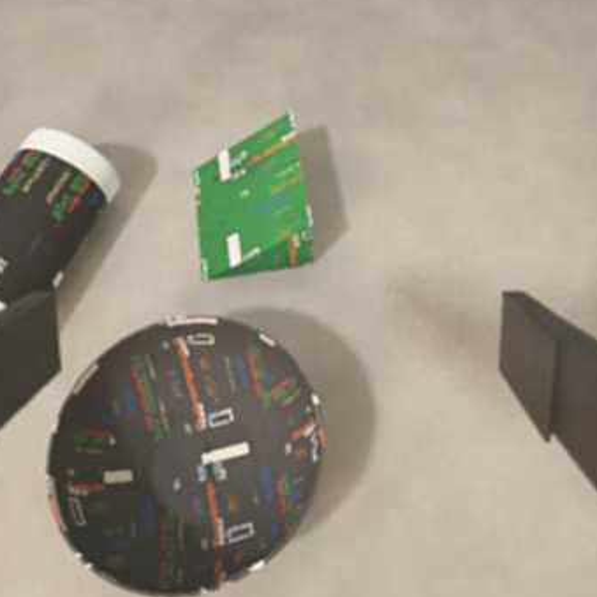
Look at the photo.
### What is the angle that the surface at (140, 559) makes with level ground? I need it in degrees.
54 deg

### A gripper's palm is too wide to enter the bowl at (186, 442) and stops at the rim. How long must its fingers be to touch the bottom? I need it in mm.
54mm

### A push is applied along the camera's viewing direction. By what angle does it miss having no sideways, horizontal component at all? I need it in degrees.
25 deg

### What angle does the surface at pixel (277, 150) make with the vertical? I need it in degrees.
56 deg

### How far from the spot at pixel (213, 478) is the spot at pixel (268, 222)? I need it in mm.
142mm

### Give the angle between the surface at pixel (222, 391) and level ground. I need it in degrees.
38 deg

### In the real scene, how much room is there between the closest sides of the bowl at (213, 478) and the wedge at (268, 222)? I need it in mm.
58mm

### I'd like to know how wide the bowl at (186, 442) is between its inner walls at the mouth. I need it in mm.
120mm

